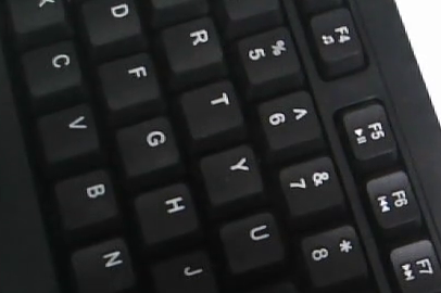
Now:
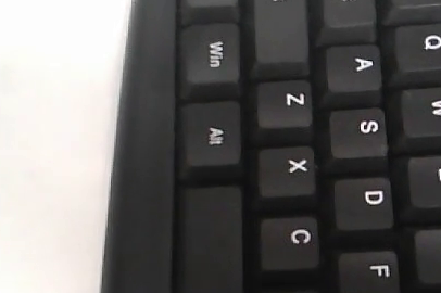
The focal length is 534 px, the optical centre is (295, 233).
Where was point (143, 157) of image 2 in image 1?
out of view
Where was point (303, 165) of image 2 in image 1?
out of view
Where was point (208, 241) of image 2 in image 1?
out of view
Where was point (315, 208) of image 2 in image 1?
[71, 34]
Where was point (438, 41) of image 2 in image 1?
out of view
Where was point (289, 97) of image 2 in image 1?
out of view
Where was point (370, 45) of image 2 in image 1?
out of view
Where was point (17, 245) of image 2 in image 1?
out of view
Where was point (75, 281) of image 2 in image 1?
out of view
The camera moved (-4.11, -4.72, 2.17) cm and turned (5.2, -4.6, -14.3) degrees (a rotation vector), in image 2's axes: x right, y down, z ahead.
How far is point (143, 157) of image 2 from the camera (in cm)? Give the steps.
Same point in image 1: out of view, so can't triangulate
Depth by eye ≈ 14.7 cm
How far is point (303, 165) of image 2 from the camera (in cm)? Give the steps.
Same point in image 1: out of view, so can't triangulate
Depth by eye ≈ 13.9 cm
